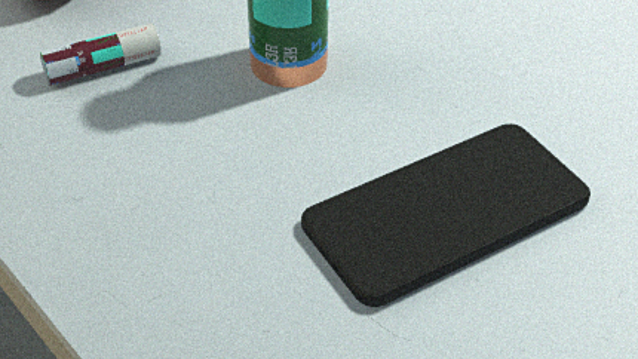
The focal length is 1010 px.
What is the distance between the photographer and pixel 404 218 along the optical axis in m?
0.524

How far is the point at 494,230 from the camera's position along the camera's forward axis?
20.41 inches

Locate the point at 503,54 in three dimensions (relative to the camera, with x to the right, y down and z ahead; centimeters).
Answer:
(11.7, -7.9, 63.7)

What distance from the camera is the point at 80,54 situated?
1.977 feet

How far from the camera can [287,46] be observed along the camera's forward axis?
58.9cm

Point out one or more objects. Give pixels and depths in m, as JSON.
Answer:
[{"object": "battery", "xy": [100, 54], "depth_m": 0.606}, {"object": "phone", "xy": [442, 212], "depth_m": 0.527}]

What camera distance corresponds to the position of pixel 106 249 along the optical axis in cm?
51.8

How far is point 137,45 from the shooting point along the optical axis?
613mm

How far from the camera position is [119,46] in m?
0.610

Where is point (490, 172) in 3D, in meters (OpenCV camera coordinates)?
(0.093, -0.004, 0.548)

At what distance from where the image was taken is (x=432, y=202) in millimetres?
532
